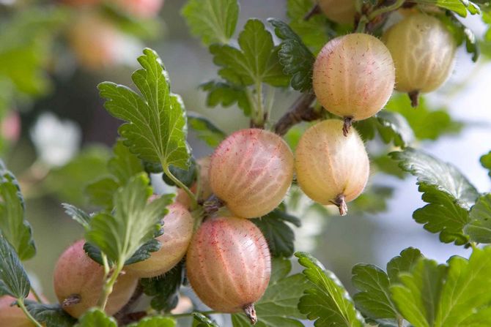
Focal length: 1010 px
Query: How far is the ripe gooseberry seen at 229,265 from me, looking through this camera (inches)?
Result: About 9.0 in.
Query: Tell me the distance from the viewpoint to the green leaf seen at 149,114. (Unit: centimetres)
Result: About 23.4 cm.
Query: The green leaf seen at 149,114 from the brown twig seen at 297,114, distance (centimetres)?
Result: About 4.3 cm.
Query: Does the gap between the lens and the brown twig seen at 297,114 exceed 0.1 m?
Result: Yes.
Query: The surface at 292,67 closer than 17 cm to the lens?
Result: No.
